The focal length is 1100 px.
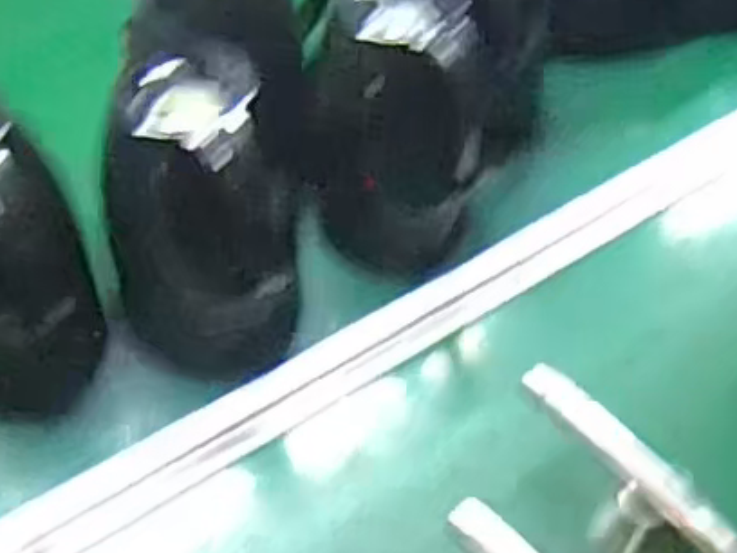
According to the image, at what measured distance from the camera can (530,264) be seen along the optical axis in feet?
2.65

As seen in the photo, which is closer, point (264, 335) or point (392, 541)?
point (392, 541)

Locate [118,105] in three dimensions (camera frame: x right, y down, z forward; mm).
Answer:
(-144, -99, 643)

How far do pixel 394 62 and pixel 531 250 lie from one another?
178 millimetres

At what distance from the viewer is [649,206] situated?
2.776 feet

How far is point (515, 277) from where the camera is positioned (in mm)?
801

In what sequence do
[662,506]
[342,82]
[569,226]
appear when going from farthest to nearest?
[569,226]
[342,82]
[662,506]

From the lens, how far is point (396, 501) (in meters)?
0.69

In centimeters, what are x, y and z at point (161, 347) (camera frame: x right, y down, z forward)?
(-13.9, 4.8, 75.5)

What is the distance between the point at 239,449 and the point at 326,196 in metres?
0.18

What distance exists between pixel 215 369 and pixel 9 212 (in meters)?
0.20

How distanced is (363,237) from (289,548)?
0.721 ft

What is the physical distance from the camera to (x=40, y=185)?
2.064ft

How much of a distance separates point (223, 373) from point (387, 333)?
4.51 inches

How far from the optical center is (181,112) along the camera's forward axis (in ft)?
2.08

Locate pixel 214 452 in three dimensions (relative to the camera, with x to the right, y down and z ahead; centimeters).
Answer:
(-9.7, 11.1, 71.2)

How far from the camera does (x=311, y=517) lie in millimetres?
680

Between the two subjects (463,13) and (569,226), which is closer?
(463,13)

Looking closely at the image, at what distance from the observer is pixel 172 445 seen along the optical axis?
69.4 cm

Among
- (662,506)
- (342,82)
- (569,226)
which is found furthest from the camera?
(569,226)

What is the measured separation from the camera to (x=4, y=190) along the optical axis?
1.960ft

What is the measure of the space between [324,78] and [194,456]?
257 mm
